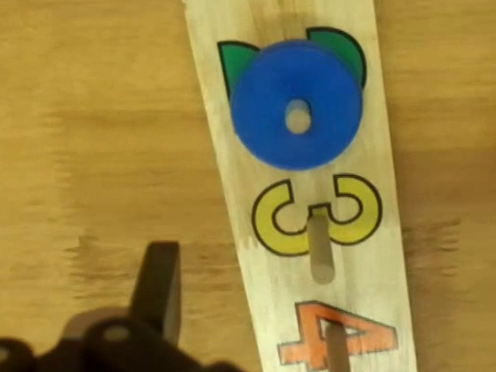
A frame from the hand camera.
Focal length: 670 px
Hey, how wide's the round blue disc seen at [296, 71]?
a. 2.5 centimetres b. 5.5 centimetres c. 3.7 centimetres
c. 3.7 centimetres
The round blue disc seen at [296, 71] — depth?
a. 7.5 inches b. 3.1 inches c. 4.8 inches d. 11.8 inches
a. 7.5 inches
